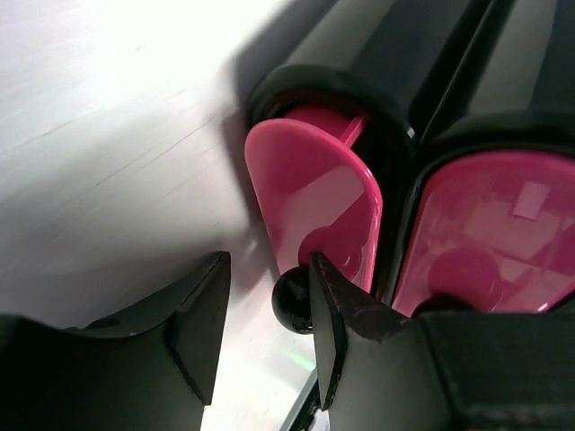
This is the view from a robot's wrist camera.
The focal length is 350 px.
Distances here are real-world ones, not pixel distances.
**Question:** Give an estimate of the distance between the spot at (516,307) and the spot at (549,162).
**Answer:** The segment joining the spot at (516,307) and the spot at (549,162) has a length of 2.4 inches.

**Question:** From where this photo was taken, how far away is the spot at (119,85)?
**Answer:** The distance from the camera to the spot at (119,85) comes out to 3.2 inches.

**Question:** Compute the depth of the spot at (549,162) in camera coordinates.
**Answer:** The picture puts the spot at (549,162) at a depth of 3.2 inches.

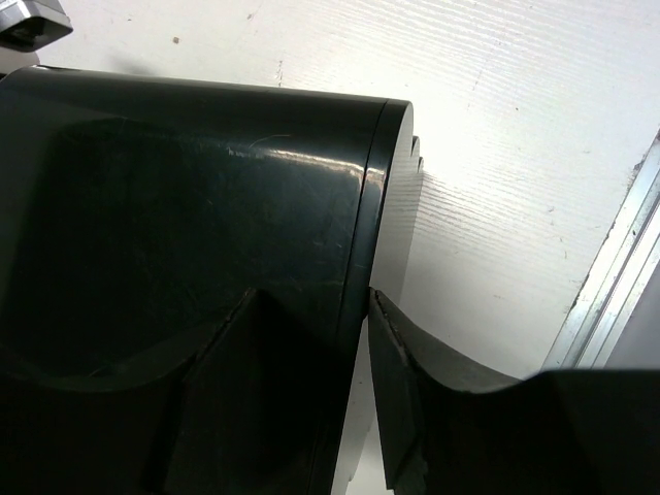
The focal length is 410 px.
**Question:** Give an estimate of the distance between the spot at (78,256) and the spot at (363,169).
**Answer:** The segment joining the spot at (78,256) and the spot at (363,169) has a length of 5.0 inches.

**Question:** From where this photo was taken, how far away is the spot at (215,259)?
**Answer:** The distance from the camera to the spot at (215,259) comes out to 6.0 inches.

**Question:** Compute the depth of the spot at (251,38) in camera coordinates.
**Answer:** The picture puts the spot at (251,38) at a depth of 13.5 inches.

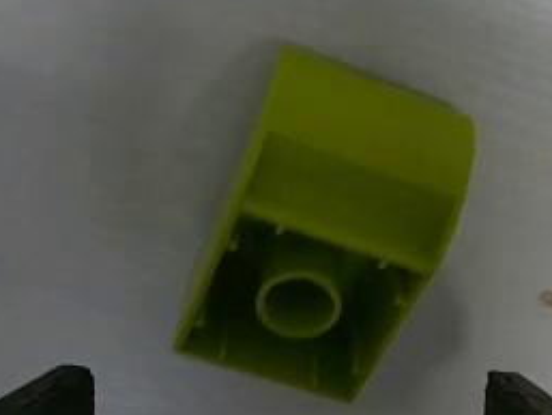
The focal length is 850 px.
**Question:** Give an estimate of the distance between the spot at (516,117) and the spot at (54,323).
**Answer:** The segment joining the spot at (516,117) and the spot at (54,323) has a length of 3.7 inches.

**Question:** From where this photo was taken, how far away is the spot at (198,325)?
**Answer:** The distance from the camera to the spot at (198,325) comes out to 5.3 inches.

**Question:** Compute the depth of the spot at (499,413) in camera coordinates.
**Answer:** The picture puts the spot at (499,413) at a depth of 5.2 inches.

